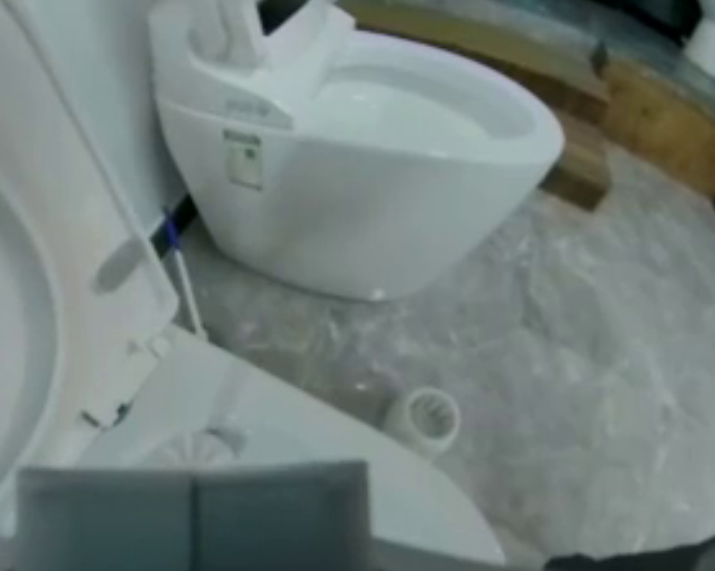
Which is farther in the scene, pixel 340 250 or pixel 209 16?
pixel 340 250

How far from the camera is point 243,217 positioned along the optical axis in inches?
26.84

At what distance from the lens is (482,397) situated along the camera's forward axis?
800mm

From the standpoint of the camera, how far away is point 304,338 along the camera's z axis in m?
0.786

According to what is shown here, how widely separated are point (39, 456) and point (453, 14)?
6.263 ft

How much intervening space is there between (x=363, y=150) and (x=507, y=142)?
214 millimetres

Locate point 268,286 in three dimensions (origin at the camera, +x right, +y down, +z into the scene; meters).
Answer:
(-0.187, 0.001, 0.839)

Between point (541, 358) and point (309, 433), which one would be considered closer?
point (309, 433)

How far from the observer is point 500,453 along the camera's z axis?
2.433 feet

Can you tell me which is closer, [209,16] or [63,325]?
[63,325]

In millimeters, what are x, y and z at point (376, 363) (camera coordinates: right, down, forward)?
(41, 152, 789)

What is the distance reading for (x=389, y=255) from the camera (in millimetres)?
716

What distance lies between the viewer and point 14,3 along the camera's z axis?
4.11 inches

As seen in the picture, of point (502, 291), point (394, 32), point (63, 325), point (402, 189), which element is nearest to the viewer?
point (63, 325)

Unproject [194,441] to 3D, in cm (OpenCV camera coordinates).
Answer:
(-12.6, 12.9, 28.1)

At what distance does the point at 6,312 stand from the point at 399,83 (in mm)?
808

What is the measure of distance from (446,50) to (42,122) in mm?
1477

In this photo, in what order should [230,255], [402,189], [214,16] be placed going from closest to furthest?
[214,16] → [402,189] → [230,255]

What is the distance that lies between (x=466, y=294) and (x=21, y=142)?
35.72 inches

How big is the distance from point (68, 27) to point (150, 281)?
46.0cm

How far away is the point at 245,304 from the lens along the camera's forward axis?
0.801 metres

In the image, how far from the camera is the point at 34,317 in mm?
161

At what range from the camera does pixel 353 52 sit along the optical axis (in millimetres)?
756
